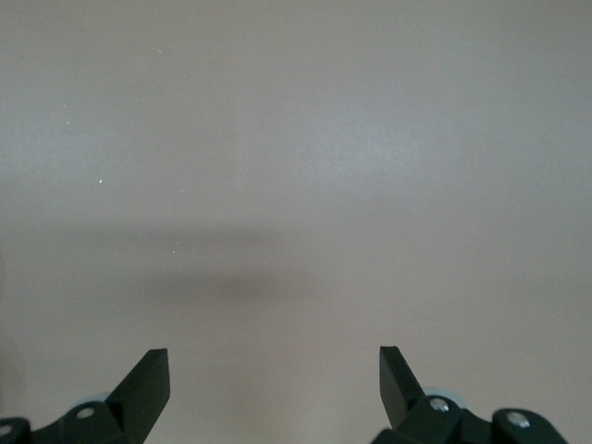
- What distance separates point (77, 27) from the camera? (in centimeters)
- Maybe 53.4 cm.
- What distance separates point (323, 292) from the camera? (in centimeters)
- Maybe 57.9 cm.
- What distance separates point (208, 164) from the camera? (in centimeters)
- Maybe 55.6 cm.
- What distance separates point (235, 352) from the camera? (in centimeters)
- Maybe 59.4 cm.
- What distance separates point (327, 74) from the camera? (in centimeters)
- Maybe 53.5 cm.
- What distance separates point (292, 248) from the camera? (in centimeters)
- Maybe 57.1 cm.
